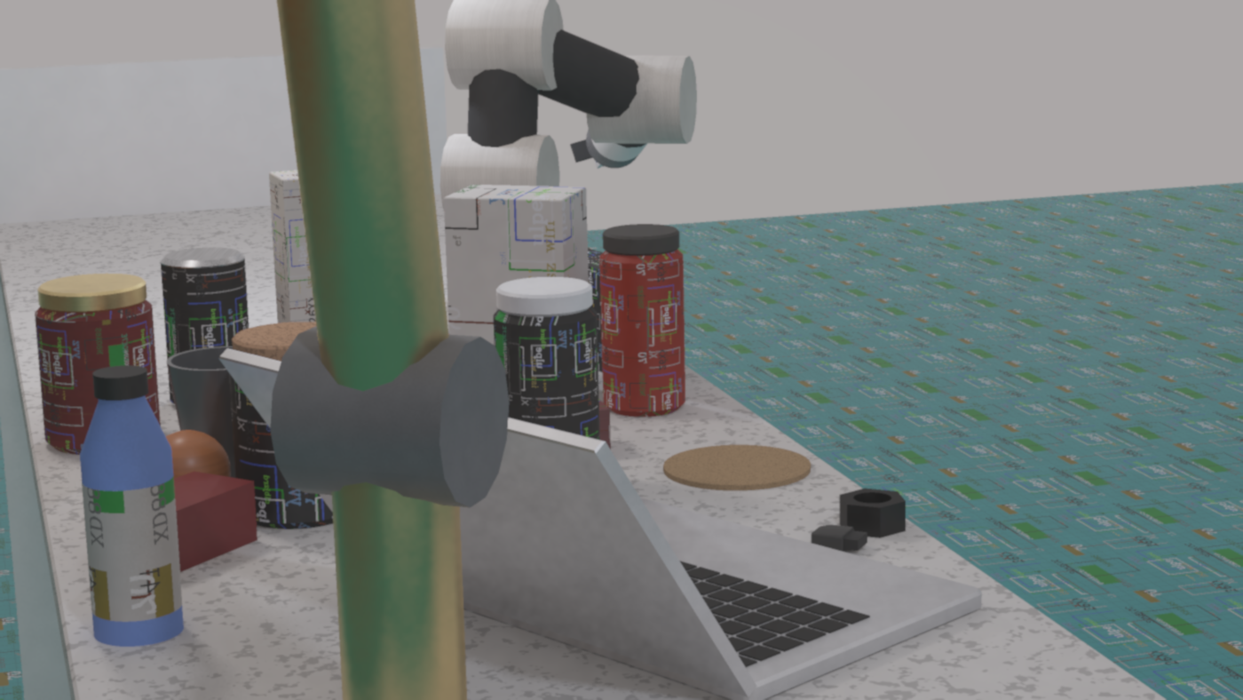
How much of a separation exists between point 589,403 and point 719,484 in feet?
0.349

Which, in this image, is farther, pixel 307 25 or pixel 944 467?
pixel 944 467

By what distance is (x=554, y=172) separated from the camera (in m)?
2.054

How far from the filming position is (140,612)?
1288 millimetres

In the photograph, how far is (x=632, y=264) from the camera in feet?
5.679

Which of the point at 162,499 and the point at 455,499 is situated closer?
the point at 455,499

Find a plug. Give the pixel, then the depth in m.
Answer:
(839, 537), 1.425 m

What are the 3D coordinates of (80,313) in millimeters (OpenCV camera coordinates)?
(-395, -27, 1665)

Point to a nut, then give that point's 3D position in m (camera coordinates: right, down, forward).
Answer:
(874,512), at (0.161, 0.103, 1.453)

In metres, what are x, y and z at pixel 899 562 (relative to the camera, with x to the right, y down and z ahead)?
(0.172, 0.131, 1.407)

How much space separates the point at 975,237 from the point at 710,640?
5.032 m

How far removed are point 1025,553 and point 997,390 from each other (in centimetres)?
102.3

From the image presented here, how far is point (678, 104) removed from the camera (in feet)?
6.808

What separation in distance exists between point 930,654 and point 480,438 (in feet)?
1.163

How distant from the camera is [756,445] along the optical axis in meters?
1.662

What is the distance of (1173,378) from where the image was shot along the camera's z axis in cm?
453.2

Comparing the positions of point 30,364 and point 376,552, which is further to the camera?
point 30,364

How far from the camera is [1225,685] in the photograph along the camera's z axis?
2.944 metres

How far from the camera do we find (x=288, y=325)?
5.025 ft
